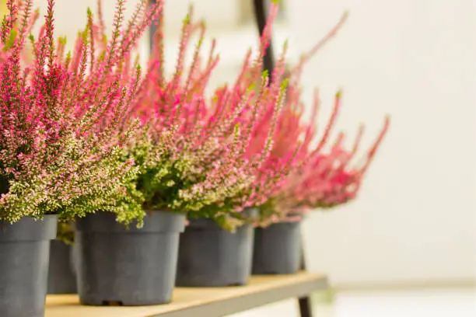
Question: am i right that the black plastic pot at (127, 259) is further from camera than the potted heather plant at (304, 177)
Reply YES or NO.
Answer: NO

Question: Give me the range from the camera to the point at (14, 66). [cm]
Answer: 100.9 cm

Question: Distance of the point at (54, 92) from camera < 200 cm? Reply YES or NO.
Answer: YES

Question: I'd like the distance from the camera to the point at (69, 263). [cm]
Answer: 138.7 cm

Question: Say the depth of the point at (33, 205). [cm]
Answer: 102.0 cm

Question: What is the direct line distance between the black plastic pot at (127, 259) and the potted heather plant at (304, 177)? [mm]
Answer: 418 mm

